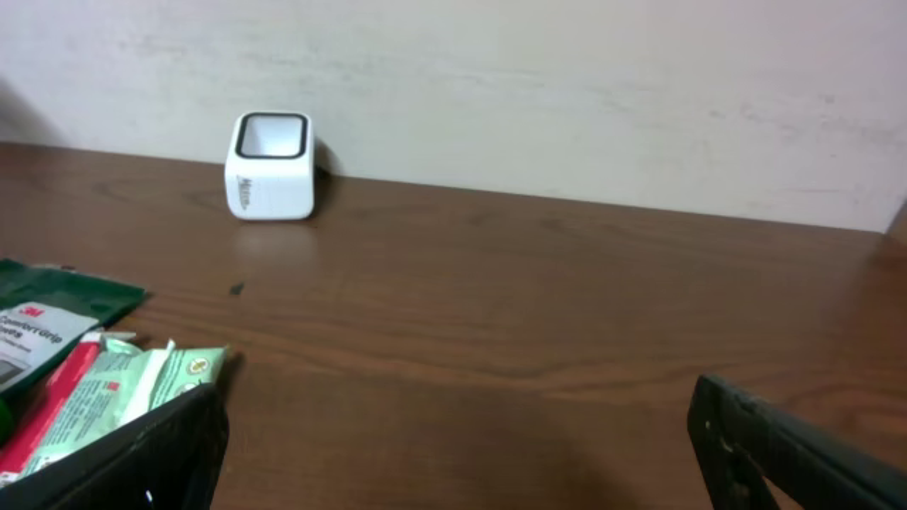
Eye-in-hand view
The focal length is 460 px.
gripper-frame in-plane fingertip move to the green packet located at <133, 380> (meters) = 0.186 left, 0.108 down
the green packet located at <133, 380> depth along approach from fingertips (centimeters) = 13.9
